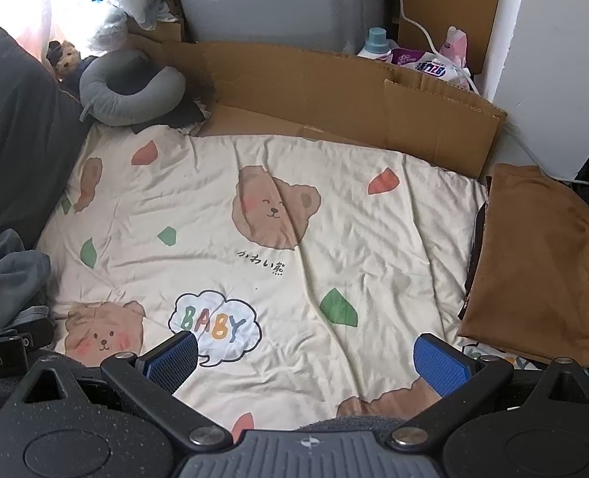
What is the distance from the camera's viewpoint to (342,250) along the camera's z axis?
662mm

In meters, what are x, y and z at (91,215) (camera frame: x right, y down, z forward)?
(-0.523, -0.065, 0.782)

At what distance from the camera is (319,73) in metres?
0.721

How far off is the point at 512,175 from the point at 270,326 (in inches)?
21.18

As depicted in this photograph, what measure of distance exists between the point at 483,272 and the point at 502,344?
0.129 m

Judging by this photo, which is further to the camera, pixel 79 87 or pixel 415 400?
pixel 79 87

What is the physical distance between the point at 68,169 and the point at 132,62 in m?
0.365

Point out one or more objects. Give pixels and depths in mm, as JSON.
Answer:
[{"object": "cream bedsheet", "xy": [205, 199], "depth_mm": 764}, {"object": "pack", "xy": [436, 67], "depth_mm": 614}, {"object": "white cloud", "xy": [215, 327], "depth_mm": 609}]

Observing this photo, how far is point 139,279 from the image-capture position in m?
0.683

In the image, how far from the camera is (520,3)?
35.9 cm

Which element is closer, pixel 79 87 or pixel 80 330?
pixel 80 330

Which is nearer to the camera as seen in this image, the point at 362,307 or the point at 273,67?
the point at 362,307

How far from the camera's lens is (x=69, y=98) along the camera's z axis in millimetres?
764

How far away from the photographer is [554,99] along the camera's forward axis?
1.513 feet

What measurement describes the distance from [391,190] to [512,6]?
18.55 inches

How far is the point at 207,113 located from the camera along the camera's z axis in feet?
3.078

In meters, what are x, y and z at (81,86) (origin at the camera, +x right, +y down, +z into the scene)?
(-0.603, -0.434, 0.771)

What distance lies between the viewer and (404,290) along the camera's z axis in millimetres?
598
